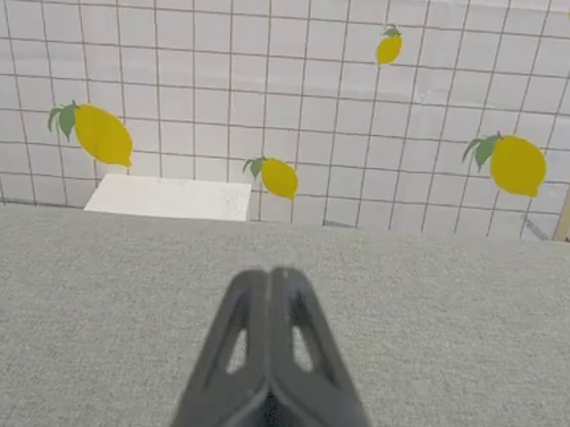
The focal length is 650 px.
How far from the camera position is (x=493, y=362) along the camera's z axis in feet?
1.020

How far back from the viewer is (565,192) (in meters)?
0.962

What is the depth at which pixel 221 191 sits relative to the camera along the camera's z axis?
3.089ft

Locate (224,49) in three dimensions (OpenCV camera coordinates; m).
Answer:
(-0.082, -0.219, 0.867)

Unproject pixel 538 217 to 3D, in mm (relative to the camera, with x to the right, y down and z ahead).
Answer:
(376, 6, 983)

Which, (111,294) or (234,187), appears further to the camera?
(234,187)

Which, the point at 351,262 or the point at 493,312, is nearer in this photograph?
the point at 493,312

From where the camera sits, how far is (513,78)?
0.884 metres

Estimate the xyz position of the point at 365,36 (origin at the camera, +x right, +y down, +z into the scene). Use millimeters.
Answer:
(104, -231, 858)

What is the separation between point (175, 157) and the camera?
947 millimetres

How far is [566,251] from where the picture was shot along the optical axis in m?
0.435

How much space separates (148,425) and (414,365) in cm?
12.7

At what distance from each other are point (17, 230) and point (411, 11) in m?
0.609

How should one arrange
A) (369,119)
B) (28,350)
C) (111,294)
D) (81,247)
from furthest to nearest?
(369,119) > (81,247) > (111,294) > (28,350)

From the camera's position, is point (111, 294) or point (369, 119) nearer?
point (111, 294)

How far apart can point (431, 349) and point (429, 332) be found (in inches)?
0.61

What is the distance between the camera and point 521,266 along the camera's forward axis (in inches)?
16.05

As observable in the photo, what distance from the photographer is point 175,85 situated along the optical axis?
891 mm

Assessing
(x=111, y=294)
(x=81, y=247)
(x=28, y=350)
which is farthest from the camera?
(x=81, y=247)

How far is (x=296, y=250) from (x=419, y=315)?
94mm

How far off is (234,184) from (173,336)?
2.167 ft

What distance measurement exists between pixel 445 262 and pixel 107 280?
204 millimetres

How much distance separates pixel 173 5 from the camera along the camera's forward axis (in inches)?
33.04
